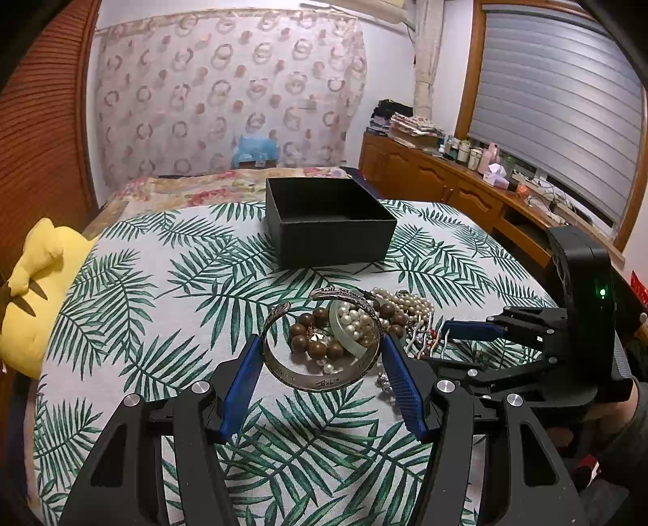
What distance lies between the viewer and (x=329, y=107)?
5.817 ft

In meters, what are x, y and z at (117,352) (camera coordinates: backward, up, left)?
(-0.150, -0.066, 0.175)

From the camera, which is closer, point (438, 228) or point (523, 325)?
point (523, 325)

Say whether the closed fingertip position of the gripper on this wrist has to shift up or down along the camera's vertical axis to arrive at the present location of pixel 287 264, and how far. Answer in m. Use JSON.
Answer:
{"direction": "up", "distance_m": 0.046}

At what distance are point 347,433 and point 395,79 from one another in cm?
258.8

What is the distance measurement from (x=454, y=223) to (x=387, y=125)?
184.3cm

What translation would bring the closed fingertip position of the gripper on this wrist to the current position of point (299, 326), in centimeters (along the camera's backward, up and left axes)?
(-6.2, -0.5, 1.9)

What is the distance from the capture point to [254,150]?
69.18 inches

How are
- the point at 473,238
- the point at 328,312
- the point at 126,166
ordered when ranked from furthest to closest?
the point at 126,166 > the point at 473,238 > the point at 328,312

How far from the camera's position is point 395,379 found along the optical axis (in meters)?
0.095

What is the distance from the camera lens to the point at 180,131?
148.4 centimetres

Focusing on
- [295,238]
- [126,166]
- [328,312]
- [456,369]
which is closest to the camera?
[456,369]

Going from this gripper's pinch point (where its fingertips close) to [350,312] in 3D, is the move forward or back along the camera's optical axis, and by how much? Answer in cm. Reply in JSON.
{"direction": "forward", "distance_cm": 6.3}

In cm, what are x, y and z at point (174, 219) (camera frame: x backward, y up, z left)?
(-31.2, 8.2, 21.8)

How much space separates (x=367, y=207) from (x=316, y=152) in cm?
197.1

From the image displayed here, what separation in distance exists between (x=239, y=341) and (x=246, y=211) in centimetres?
22.1

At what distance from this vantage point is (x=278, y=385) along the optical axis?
16.4cm

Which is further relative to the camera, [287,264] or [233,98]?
[233,98]

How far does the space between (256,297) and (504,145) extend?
1931 millimetres

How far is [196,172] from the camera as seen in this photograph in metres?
1.758

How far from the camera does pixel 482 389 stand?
0.121 metres

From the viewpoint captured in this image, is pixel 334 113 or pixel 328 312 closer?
pixel 328 312

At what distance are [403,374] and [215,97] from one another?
2.139m

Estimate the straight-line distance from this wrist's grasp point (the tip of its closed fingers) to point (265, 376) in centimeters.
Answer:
6.9

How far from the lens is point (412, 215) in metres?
0.417

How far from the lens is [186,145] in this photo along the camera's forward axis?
1583 millimetres

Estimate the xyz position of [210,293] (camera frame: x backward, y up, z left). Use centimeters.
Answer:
(-22.0, -1.7, 10.8)
